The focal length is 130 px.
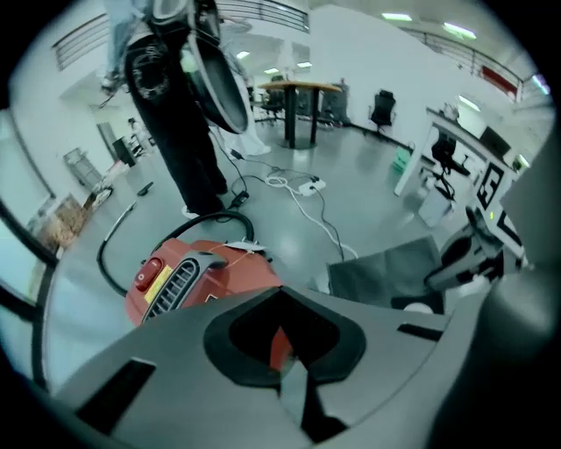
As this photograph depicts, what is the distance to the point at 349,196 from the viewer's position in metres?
0.910

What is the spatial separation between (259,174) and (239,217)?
53.3 centimetres

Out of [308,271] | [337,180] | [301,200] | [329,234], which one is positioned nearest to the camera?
[308,271]

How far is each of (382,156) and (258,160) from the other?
71.07 inches

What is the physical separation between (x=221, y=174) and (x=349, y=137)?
2445mm

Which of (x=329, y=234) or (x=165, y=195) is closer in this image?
(x=329, y=234)

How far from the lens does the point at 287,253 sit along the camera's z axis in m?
0.630

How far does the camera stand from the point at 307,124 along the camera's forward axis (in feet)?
8.824

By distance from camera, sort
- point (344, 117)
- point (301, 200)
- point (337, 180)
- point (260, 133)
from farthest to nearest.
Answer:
point (344, 117), point (260, 133), point (337, 180), point (301, 200)

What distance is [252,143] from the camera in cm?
131.1

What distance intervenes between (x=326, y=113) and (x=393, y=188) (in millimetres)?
2828

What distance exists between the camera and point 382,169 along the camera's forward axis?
126.4 cm

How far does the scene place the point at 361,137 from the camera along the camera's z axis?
2.181 metres

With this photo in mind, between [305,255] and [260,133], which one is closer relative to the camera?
[305,255]

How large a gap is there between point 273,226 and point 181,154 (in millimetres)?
612

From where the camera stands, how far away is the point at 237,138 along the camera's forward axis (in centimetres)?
126.0

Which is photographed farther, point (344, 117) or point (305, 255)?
point (344, 117)

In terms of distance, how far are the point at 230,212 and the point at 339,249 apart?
25.07 inches

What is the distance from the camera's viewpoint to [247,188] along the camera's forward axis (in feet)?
3.218

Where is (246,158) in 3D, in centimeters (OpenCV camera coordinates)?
(-35.1, -71.2, 135.5)

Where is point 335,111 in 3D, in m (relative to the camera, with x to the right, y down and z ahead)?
(1.359, -2.690, 2.518)

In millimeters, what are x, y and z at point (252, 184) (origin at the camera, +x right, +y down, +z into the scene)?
(-203, -302, 1008)

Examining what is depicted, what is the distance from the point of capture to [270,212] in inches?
31.73
